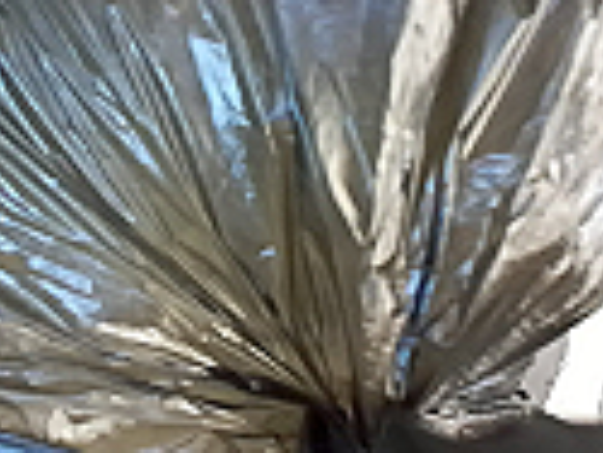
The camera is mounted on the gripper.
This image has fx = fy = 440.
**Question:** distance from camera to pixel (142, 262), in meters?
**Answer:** 0.131 m

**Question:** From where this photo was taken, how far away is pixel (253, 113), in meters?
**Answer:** 0.127 m

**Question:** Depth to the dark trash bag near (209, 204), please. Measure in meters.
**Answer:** 0.130 m

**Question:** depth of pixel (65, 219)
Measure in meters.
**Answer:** 0.134 m

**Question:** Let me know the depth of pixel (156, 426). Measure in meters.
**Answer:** 0.134 m

